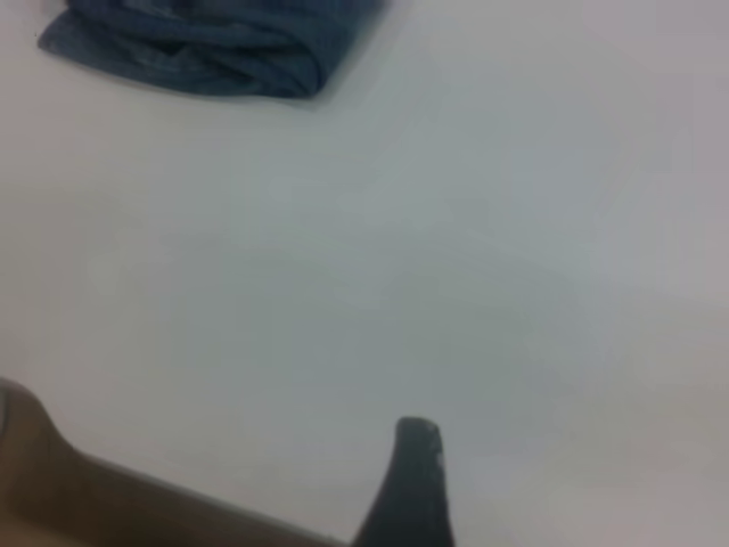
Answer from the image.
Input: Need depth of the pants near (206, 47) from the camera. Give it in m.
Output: 0.535m
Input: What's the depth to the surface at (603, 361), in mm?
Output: 419mm
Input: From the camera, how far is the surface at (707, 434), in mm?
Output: 399mm
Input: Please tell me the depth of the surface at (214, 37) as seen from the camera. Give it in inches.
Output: 20.9in
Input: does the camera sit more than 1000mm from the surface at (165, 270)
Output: no
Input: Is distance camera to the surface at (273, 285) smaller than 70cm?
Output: yes
